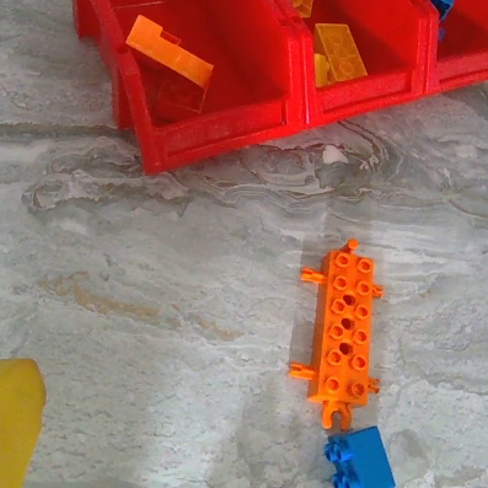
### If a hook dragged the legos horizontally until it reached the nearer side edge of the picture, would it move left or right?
right

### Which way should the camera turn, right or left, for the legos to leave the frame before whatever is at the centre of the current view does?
left

